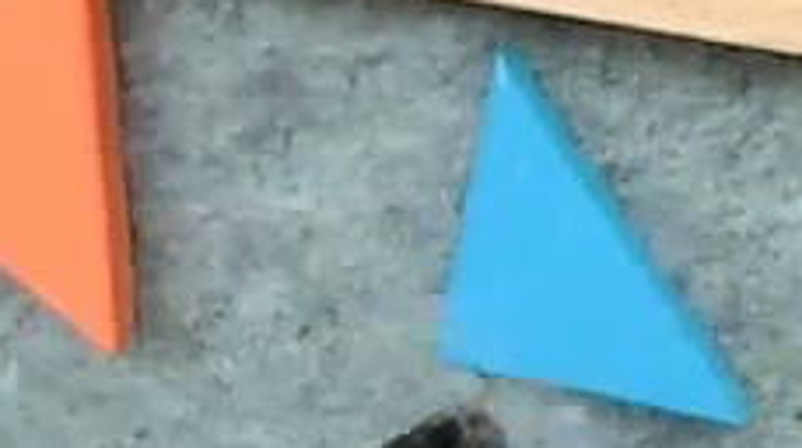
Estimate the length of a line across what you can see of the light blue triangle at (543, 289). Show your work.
Physical span ~ 2.4 cm
Opposite edges: (447, 355), (630, 232)
Span in the image = sqrt((630 - 447)**2 + (355 - 232)**2) = 220 px
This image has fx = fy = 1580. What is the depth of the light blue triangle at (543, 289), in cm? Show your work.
Distance = focal length * physical span / span in the image = 1580 * 2.4 / 220 = 17.2 cm
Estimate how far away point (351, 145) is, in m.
0.17
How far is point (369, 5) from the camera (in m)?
0.16
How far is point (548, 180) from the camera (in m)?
0.16
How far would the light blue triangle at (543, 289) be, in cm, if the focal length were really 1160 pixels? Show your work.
Distance = focal length * physical span / span in the image = 1160 * 2.4 / 220 = 12.7 cm
